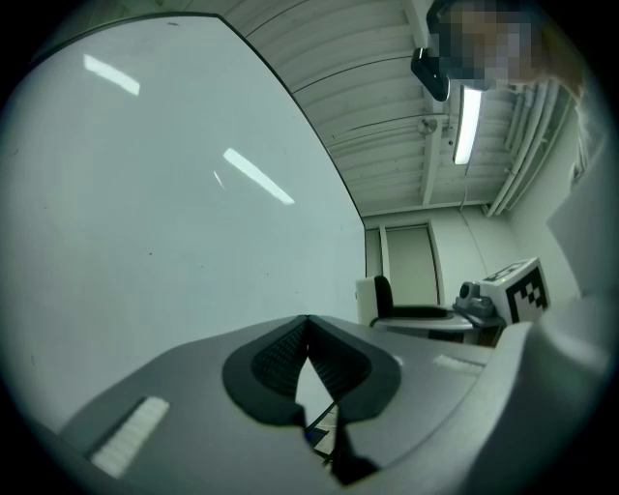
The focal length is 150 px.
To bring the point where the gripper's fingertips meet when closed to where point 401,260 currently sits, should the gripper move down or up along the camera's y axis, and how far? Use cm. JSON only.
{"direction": "down", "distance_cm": 14.5}

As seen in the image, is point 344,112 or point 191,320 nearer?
point 191,320

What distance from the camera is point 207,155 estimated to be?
0.13m

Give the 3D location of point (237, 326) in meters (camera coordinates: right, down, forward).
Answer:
(-0.087, 0.097, 0.153)

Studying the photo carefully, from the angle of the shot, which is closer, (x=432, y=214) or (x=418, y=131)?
(x=418, y=131)

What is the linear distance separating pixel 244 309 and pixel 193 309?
6.2 cm

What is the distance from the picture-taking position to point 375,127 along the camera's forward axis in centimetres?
97.6

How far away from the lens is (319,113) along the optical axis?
3.661ft

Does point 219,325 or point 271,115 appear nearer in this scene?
point 219,325

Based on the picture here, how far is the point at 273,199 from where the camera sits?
0.23 metres

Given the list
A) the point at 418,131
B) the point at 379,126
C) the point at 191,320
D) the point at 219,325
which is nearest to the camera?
the point at 191,320

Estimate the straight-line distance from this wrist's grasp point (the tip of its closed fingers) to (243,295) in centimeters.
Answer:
10.7

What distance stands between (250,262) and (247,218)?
0.190 ft

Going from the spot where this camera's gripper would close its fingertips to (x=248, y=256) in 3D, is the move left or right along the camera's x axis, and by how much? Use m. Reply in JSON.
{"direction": "left", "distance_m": 0.088}

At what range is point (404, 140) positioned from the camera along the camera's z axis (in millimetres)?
1182

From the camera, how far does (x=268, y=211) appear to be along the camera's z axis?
21.9cm

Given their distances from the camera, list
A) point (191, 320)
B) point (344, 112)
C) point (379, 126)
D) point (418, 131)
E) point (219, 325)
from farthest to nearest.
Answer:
point (344, 112), point (379, 126), point (418, 131), point (219, 325), point (191, 320)

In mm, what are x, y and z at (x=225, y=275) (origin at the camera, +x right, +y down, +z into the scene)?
(-95, 33, 151)

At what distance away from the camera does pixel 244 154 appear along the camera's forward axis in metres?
0.18

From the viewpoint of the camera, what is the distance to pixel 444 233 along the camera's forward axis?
1.58 meters

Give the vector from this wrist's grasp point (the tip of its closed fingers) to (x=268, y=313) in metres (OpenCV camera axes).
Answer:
(-0.068, 0.045, 0.087)

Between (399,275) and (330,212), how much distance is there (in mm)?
1846

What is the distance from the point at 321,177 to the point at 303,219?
0.19 meters

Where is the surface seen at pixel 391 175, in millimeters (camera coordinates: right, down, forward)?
(1049, -918, 1636)

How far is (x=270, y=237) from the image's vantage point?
0.22 metres

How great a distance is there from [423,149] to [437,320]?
1.95 metres

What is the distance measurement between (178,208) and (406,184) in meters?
2.29
